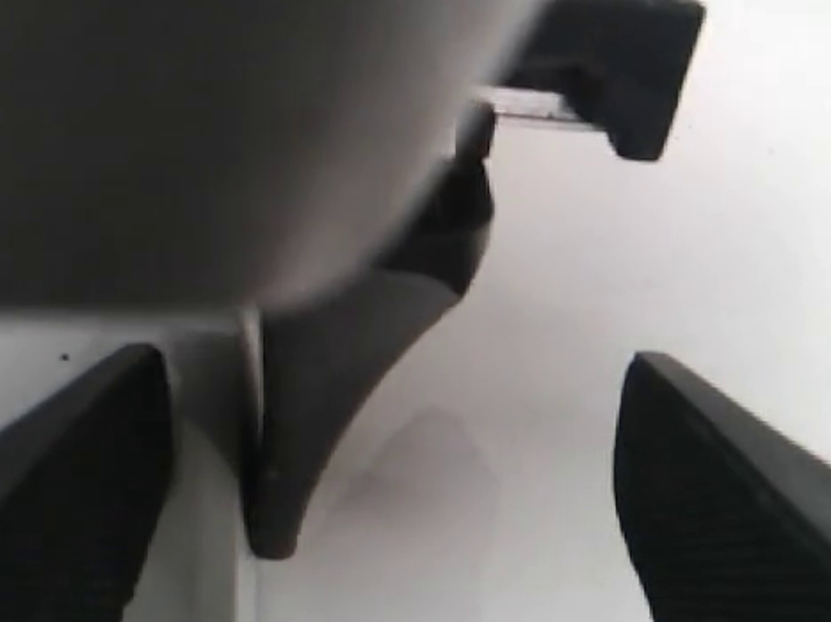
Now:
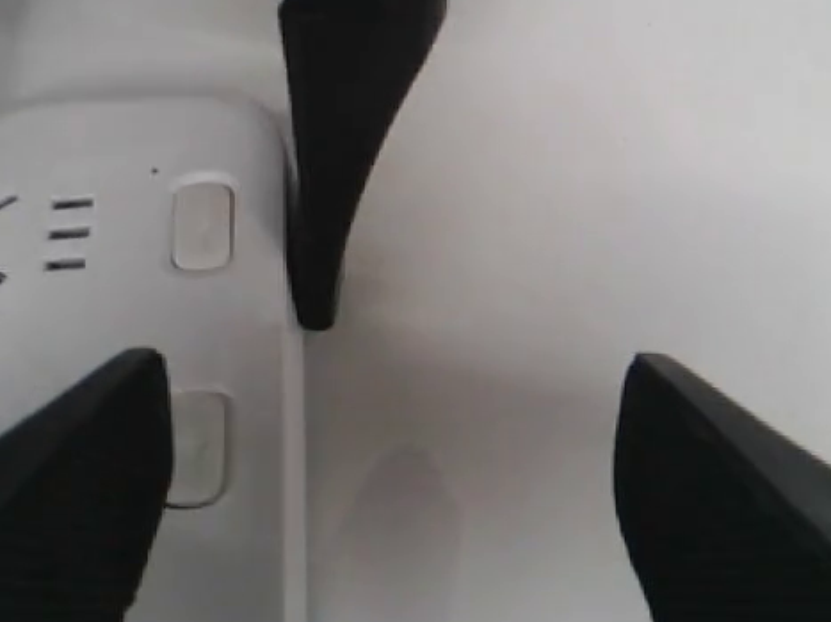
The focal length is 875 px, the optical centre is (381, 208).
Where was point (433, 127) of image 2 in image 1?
hidden
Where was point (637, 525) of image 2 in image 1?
on the gripper
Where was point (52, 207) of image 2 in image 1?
out of view
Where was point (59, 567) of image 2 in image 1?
on the gripper
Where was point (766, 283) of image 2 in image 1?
out of view
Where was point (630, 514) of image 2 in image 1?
on the gripper
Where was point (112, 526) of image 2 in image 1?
on the gripper
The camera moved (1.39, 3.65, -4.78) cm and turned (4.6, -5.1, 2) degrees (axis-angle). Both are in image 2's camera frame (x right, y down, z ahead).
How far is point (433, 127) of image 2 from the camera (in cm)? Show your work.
In image 1: hidden, so can't triangulate
Depth ≈ 20.2 cm
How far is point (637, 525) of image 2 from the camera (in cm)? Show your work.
In image 1: it moves with the camera, so can't triangulate
Depth ≈ 11.2 cm
